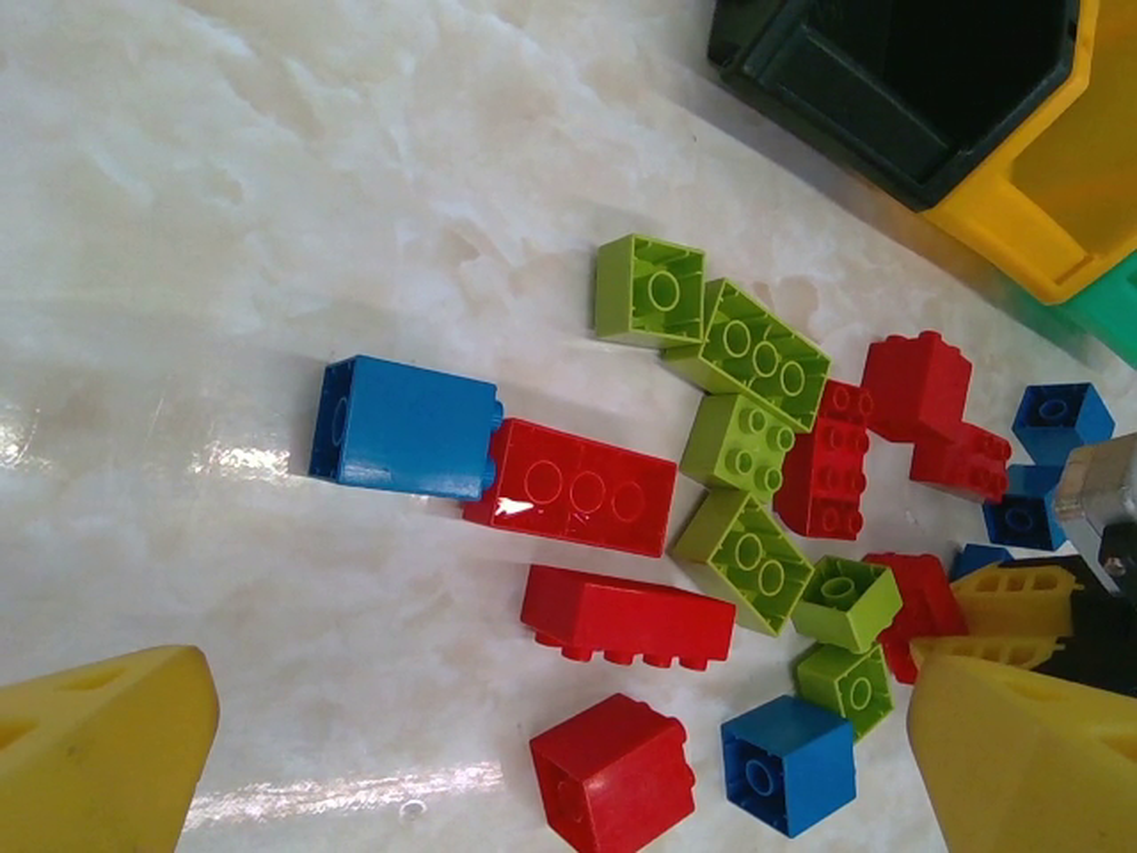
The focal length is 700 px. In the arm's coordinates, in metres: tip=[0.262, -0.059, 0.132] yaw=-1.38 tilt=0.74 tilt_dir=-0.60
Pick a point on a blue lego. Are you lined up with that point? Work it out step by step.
Blue lego: at (400, 427)
Spot straight below the gripper: (326, 569)
Error right in the picture ≈ 0.008 m
Error up in the picture ≈ 0.038 m
Picture right, in the arm's axes = (cos(yaw), sin(yaw)) = (cos(-1.38), sin(-1.38)) = (0.190, -0.982)
Picture up, in the arm's axes = (-sin(yaw), cos(yaw)) = (0.982, 0.190)
Move = error right × picture right + error up × picture up = 0.008 × (0.190, -0.982) + 0.038 × (0.982, 0.190) = (0.039, -0.001) m
Goal = tip + move = (0.262, -0.059) + (0.039, -0.001) = (0.301, -0.060) m
Distance to move = √(0.039² + (-0.001)²) = 0.039 m
Lined up (within 0.02 m)? 0.039 ≥ 0.02, so no
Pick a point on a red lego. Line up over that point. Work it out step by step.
Red lego: at (562, 487)
Spot straight below the gripper: (326, 569)
Error right in the picture ≈ 0.062 m
Error up in the picture ≈ 0.022 m
Picture right, in the arm's axes = (cos(yaw), sin(yaw)) = (cos(-1.38), sin(-1.38)) = (0.190, -0.982)
Picture up, in the arm's axes = (-sin(yaw), cos(yaw)) = (0.982, 0.190)
Move = error right × picture right + error up × picture up = 0.062 × (0.190, -0.982) + 0.022 × (0.982, 0.190) = (0.033, -0.057) m
Goal = tip + move = (0.262, -0.059) + (0.033, -0.057) = (0.295, -0.116) m
Distance to move = √(0.033² + (-0.057)²) = 0.066 m
Lined up before the move (within 0.02 m)? 0.066 ≥ 0.02, so no
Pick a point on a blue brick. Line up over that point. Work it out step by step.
Blue brick: at (1020, 523)
Spot straight below the gripper: (326, 569)
Error right in the picture ≈ 0.349 m
Error up in the picture ≈ -0.002 m
Picture right, in the arm's axes = (cos(yaw), sin(yaw)) = (cos(-1.38), sin(-1.38)) = (0.190, -0.982)
Picture up, in the arm's axes = (-sin(yaw), cos(yaw)) = (0.982, 0.190)
Move = error right × picture right + error up × picture up = 0.349 × (0.190, -0.982) + (-0.002) × (0.982, 0.190) = (0.064, -0.343) m
Goal = tip + move = (0.262, -0.059) + (0.064, -0.343) = (0.326, -0.402) m
Distance to move = √(0.064² + (-0.343)²) = 0.349 m
Lined up before the move (within 0.02 m)? 0.349 ≥ 0.02, so no
